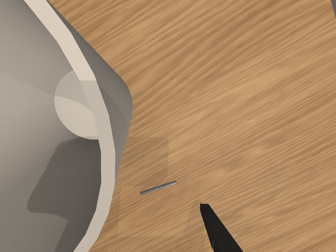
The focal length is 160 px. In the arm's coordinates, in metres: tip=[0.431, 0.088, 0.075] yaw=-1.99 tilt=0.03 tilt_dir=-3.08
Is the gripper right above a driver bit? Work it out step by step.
Driver bit: at (158, 187)
Where the gripper would land: (151, 196)
Gap right in the picture ≈ 0.007 m
Gap up in the picture ≈ 0.011 m
Picture right, in the arm's axes = (cos(yaw), sin(yaw)) = (cos(-1.99), sin(-1.99)) = (-0.407, -0.913)
Picture up, in the arm's axes = (-sin(yaw), cos(yaw)) = (0.913, -0.407)
Move = gap right × picture right + gap up × picture up = 0.007 × (-0.407, -0.913) + 0.011 × (0.913, -0.407) = (0.007, -0.011) m
Goal = tip + move = (0.431, 0.088) + (0.007, -0.011) = (0.438, 0.077) m
Length of the move = √(0.007² + (-0.011)²) = 0.013 m
Lined up (within 0.02 m)? 0.013 < 0.02, so yes
